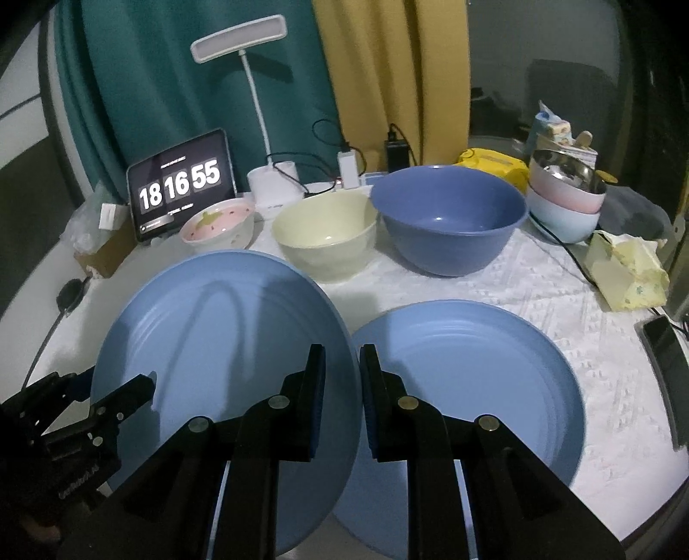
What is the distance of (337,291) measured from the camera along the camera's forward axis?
0.933ft

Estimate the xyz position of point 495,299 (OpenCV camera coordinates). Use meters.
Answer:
(0.156, 0.019, 0.237)

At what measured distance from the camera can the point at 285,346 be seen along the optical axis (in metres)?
0.15

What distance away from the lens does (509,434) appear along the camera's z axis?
0.181 ft

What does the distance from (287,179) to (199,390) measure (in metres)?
0.39

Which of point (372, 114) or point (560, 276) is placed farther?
point (372, 114)

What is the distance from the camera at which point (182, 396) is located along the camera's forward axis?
0.453 ft

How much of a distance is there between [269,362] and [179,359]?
0.07 meters

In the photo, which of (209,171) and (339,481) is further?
(209,171)

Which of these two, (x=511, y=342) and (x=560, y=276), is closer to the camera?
(x=511, y=342)

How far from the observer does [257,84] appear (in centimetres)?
36.9

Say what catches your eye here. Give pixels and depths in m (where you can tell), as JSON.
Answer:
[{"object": "light blue plate", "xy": [215, 323], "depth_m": 0.163}, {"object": "clock tablet", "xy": [181, 185], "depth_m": 0.434}, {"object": "pink strawberry bowl", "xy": [215, 224], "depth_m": 0.397}, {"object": "dark blue bowl", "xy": [448, 220], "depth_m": 0.318}, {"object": "cream bowl", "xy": [327, 237]}]

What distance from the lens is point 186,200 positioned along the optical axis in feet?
1.45

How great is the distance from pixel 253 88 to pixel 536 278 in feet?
1.64

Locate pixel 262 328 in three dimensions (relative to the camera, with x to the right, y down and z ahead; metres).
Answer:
(-0.049, 0.029, 0.157)

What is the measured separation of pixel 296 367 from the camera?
5.57 inches

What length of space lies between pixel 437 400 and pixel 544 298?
16.8cm

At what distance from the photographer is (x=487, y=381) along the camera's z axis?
17.0cm
